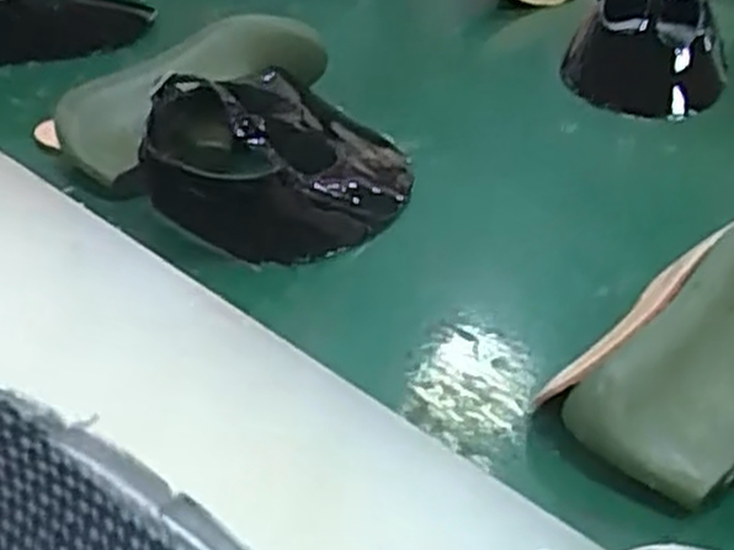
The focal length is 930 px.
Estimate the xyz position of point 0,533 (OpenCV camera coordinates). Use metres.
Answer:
(-0.072, 0.051, 0.185)

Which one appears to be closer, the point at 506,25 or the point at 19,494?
the point at 19,494

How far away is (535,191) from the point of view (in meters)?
0.64

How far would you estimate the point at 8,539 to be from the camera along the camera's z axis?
18.5cm

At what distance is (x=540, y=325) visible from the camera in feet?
1.89

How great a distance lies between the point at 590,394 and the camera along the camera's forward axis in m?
0.45

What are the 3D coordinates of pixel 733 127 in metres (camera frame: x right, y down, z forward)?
(0.294, -0.119, 0.745)

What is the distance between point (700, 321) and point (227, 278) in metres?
0.28

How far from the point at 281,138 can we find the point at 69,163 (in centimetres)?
16.2

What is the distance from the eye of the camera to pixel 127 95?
0.63m

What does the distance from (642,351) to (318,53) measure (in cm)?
38.4

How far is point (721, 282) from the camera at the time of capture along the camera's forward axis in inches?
19.15

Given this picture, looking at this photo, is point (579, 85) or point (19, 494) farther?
point (579, 85)

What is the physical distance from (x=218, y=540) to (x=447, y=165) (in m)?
0.56

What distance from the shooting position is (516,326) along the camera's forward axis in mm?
576

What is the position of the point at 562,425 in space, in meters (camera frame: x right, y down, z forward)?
(0.099, 0.076, 0.472)

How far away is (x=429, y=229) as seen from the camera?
0.62 m

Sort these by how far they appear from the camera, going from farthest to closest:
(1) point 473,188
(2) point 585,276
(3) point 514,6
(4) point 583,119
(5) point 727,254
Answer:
1. (3) point 514,6
2. (4) point 583,119
3. (1) point 473,188
4. (2) point 585,276
5. (5) point 727,254

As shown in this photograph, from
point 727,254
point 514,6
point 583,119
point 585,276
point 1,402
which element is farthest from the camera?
point 514,6

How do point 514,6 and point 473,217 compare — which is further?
point 514,6

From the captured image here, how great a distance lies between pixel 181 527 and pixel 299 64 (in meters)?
0.59

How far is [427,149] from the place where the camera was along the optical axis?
711 mm

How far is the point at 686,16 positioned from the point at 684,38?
20 millimetres
